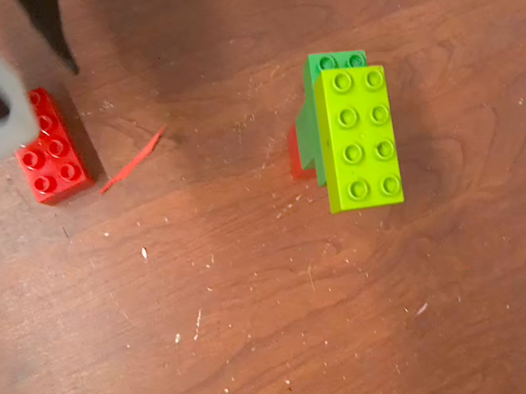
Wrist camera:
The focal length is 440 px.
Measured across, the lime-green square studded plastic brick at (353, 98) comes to 3.5 centimetres.
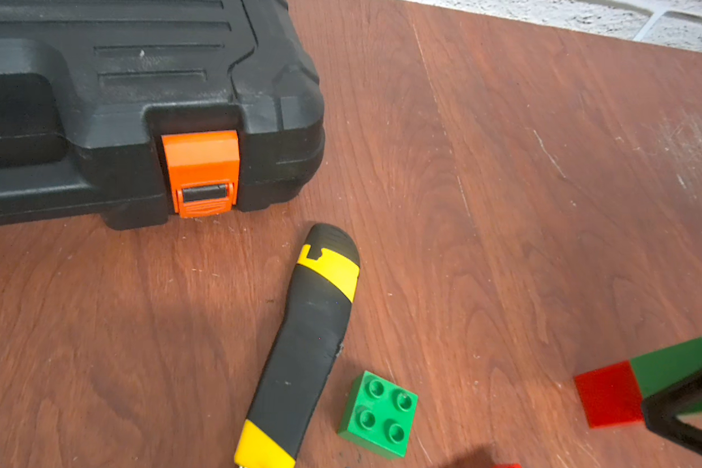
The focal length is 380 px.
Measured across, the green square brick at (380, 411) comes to 3.5 centimetres.
